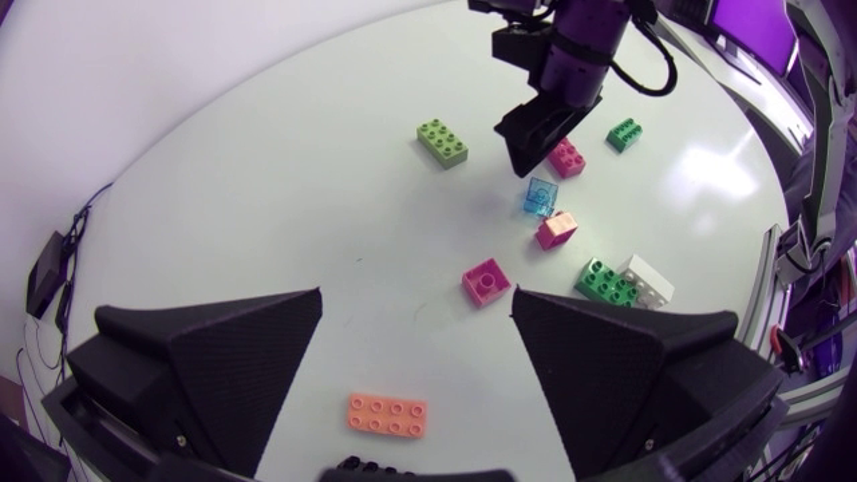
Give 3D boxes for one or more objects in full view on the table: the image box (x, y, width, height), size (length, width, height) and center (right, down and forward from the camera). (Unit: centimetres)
- pink toy brick: [536, 212, 42, 38]; [3.5, 2.3, 3.1]; [12.5, -0.6, 28.3] cm
- pink toy brick: [462, 258, 48, 50]; [3.6, 3.3, 2.4]; [5.0, 4.0, 26.7] cm
- green toy brick: [416, 119, 53, 50]; [6.5, 3.5, 2.3]; [1.5, -11.1, 34.3] cm

